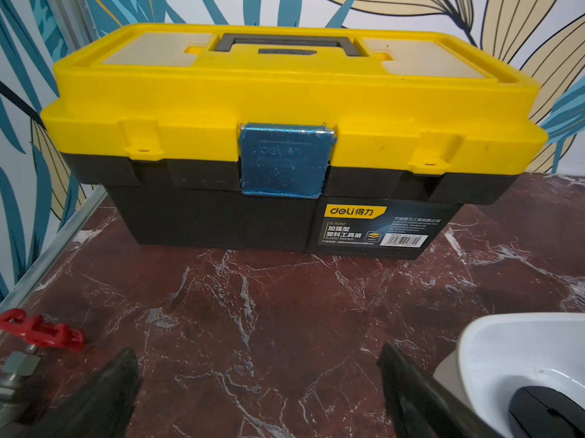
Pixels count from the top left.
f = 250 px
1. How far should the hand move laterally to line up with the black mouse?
Something like 20.5 cm right.
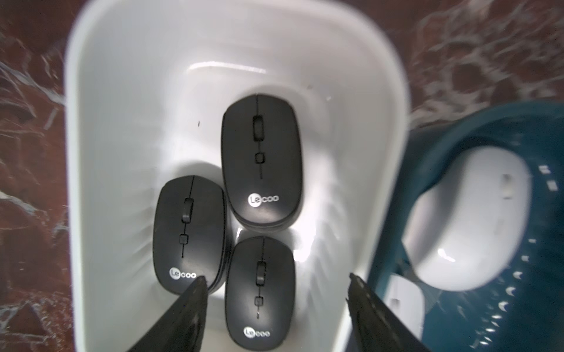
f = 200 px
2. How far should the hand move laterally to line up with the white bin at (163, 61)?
Something like 7.7 cm left.
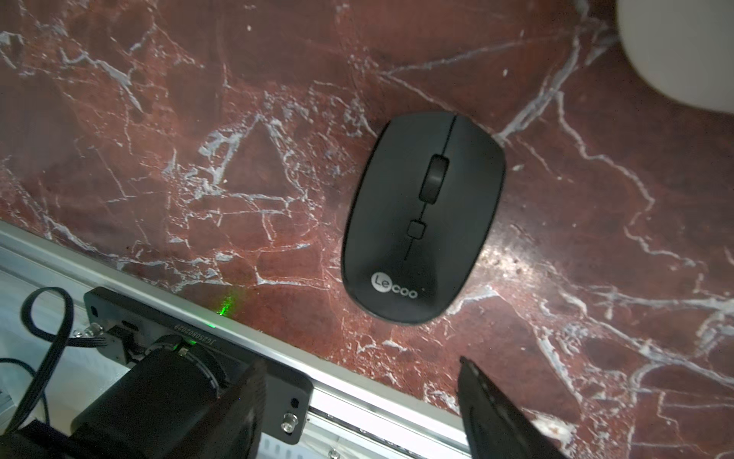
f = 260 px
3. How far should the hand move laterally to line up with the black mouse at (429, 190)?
Something like 2.5 cm right.
